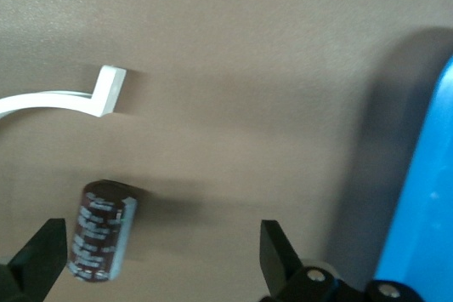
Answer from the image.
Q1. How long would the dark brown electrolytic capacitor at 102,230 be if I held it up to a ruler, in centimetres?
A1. 5

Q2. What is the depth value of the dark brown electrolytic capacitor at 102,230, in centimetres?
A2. 17

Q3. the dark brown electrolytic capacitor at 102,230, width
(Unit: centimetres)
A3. 3

